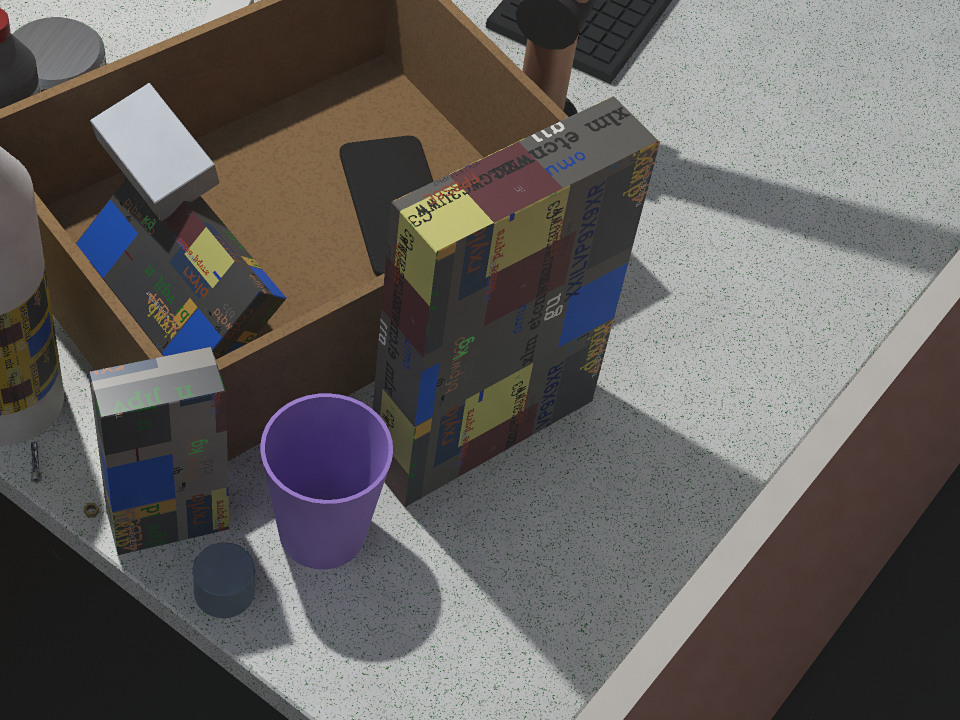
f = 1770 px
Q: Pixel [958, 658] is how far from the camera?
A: approx. 2.06 meters
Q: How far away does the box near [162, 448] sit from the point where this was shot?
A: approx. 1.19 meters
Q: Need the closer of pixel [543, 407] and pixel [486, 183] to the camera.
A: pixel [486, 183]
